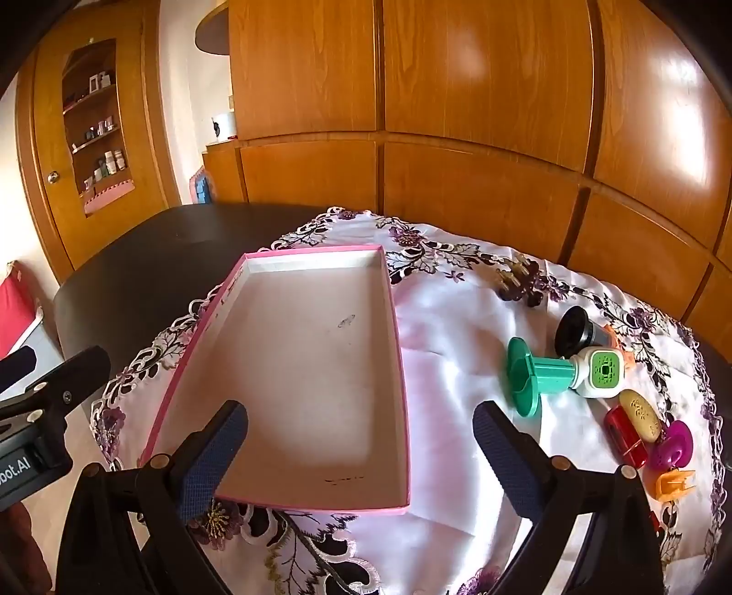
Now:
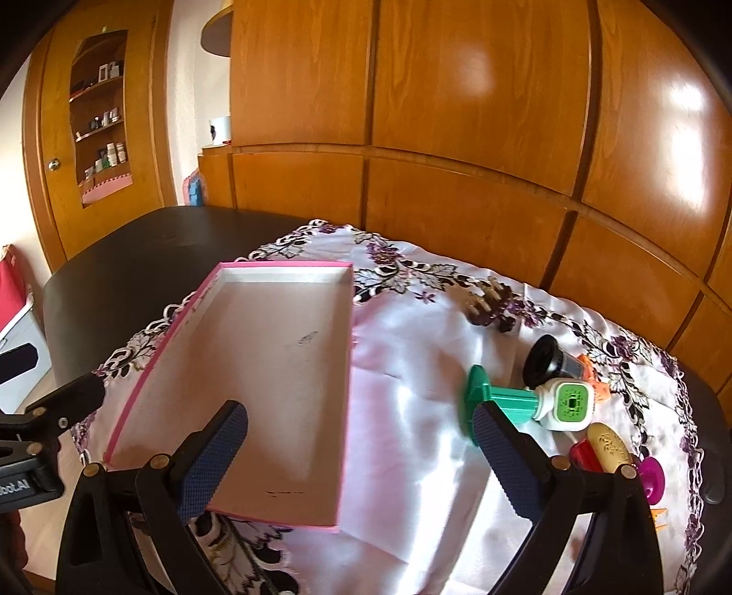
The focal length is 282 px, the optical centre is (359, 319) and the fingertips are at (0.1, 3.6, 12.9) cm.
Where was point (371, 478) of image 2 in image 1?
[430, 454]
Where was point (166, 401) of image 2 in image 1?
[203, 398]
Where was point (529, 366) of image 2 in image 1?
[560, 338]
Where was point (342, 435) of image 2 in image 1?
[400, 414]
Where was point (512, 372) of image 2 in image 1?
[546, 344]
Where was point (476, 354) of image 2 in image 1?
[511, 329]
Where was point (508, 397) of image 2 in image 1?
[547, 367]
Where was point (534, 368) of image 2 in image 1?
[566, 339]
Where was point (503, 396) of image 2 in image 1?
[543, 365]
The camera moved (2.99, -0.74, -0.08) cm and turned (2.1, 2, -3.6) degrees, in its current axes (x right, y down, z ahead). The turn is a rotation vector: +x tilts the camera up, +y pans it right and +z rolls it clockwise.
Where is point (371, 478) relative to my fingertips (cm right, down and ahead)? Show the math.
Match in image 1: (430, 454)
Lens distortion: too large to triangulate
Depth by eye ≈ 18.5 cm
Right of the camera ≈ 0.9 cm
Down from the camera ≈ 11.7 cm
Offset = (right, down, depth) − fingertips = (0.9, 11.7, 18.5) − (0.1, 3.6, 12.9) = (0.8, 8.1, 5.6) cm
Between the fingers? no
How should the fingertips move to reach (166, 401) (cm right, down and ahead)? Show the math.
Match in image 1: (203, 398)
Lens distortion: too large to triangulate
Depth by eye ≈ 21.4 cm
Right of the camera ≈ -18.4 cm
Down from the camera ≈ 7.8 cm
Offset = (right, down, depth) − fingertips = (-18.4, 7.8, 21.4) − (0.1, 3.6, 12.9) = (-18.5, 4.2, 8.5) cm
Between the fingers? no
